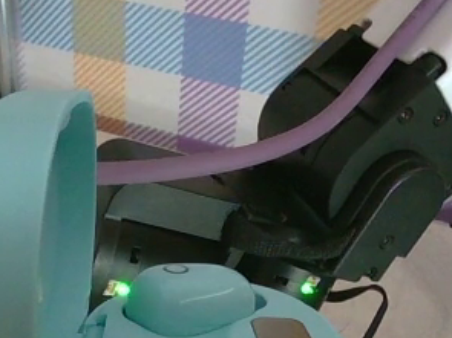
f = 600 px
Does moving the earbud at 180,300 leftward, as the camera sees it, eat into the gap between it and the lid?
[A] yes [B] no
[A]

To focus on the earbud at 180,300 instead of the lid, should a photographer set the lens nearer or farther?
[A] nearer [B] farther
[B]

Swinging the camera to the left, is the lid lost from view later or earlier than the middle of the current shot?
[A] earlier [B] later
[B]

Rotating the picture 90 degrees counterclockwise, which would sit farther left, the lid or the earbud at 180,300?
[A] the earbud [B] the lid
[B]

In a coordinate system for this image where y increases upward, would the lid get a lower y value than the earbud at 180,300?
[A] no [B] yes
[A]

